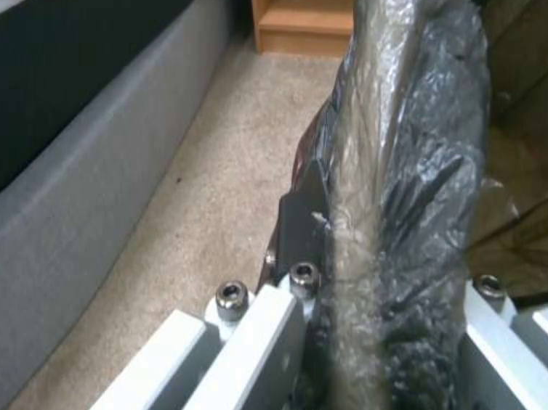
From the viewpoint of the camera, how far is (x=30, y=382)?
0.500 metres

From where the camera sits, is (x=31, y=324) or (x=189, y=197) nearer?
(x=31, y=324)

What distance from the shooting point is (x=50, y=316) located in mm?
501

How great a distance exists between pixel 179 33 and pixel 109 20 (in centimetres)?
18.6

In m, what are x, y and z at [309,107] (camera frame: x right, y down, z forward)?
(0.083, -0.172, 0.817)

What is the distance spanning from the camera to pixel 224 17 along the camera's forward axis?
940mm

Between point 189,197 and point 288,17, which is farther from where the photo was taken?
point 288,17

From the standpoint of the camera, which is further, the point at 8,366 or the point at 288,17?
the point at 288,17

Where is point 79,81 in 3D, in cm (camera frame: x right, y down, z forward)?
(-27.2, -13.0, 49.9)

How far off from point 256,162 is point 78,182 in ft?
1.078

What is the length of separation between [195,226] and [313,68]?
476 millimetres

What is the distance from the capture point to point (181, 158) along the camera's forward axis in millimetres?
752

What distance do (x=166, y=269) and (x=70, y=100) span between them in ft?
0.765

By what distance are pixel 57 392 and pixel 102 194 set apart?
21.2 centimetres

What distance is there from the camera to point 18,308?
0.455m

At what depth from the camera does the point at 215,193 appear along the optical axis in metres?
0.681

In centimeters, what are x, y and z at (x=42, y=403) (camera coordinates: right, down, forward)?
(-30.3, 19.5, 47.7)

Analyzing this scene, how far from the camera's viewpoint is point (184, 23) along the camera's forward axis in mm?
709

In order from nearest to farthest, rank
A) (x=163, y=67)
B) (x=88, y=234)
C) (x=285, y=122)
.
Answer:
1. (x=88, y=234)
2. (x=163, y=67)
3. (x=285, y=122)

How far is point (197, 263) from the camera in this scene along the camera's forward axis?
58.4 centimetres

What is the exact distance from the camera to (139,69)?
1.952 feet

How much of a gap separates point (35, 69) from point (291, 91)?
0.550m

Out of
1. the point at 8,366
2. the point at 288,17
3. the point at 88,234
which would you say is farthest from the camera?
the point at 288,17
